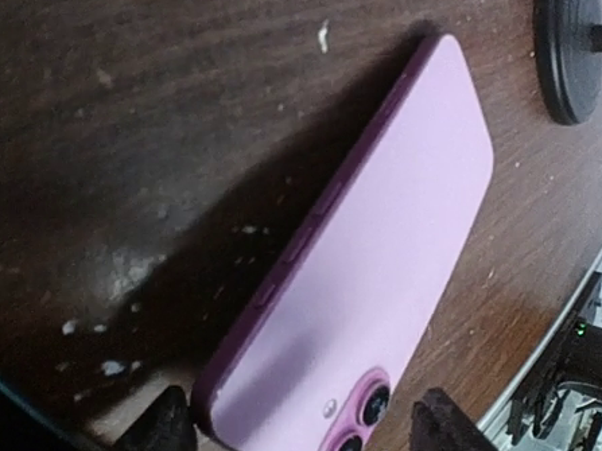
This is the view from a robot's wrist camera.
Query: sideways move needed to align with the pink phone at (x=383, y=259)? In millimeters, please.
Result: 22 millimeters right
